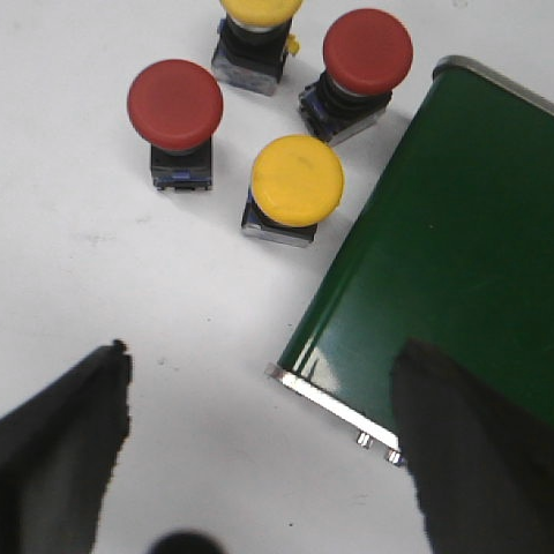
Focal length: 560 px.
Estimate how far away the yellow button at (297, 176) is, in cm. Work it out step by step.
Actual size ≈ 3.8 cm
Edges: (297, 135), (297, 226)
Apparent size = 226 - 135 = 91 px
Distance from the camera = focal length × actual size / apparent size = 560 × 3.8 / 91 = 23.4 cm
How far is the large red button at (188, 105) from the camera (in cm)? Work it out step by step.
Actual size ≈ 3.8 cm
Edges: (127, 105), (222, 105)
Apparent size = 222 - 127 = 95 px
Distance from the camera = focal length × actual size / apparent size = 560 × 3.8 / 95 = 22.4 cm
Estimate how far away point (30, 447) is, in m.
0.079
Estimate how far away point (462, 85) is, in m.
0.246
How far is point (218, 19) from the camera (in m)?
0.320
